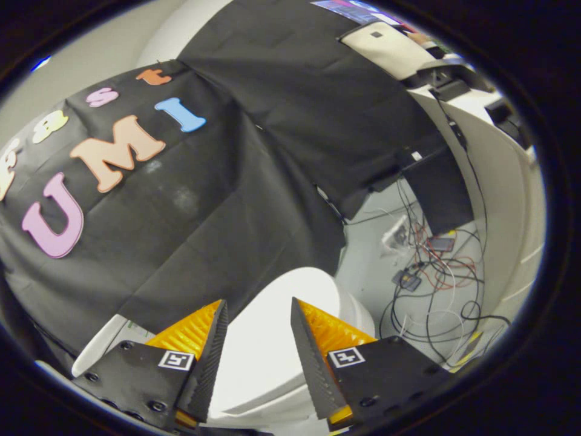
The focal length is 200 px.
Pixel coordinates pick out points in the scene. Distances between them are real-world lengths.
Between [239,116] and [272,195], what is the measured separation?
592 millimetres

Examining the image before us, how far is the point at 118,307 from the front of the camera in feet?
1.380

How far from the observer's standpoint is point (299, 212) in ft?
3.250

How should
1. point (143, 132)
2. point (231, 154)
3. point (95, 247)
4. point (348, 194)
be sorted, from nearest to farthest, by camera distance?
point (95, 247), point (143, 132), point (231, 154), point (348, 194)

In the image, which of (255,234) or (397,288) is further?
(255,234)

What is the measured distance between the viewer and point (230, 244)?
76.7 centimetres

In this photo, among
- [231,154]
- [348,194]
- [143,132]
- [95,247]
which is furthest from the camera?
[348,194]

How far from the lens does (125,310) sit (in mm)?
434

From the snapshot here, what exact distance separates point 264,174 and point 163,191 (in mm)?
490

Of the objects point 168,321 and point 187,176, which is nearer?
point 168,321

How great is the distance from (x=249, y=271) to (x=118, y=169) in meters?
0.718

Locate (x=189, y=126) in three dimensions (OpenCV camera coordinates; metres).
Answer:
(-0.458, -0.511, 0.755)

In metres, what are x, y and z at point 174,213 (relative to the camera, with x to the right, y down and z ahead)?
(-0.431, -0.024, 0.653)

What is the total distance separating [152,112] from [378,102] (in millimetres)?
1090

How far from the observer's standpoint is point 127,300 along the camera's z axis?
1.487 ft

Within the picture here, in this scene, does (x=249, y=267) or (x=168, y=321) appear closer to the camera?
(x=168, y=321)

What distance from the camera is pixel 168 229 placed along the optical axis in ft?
2.049

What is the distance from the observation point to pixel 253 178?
0.922m

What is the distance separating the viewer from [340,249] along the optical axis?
3.613ft

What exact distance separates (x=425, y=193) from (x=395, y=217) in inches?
14.23

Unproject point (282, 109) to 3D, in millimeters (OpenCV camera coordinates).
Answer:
(-21, -713, 976)

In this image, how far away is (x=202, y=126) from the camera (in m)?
0.807

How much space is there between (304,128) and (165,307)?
1193 mm
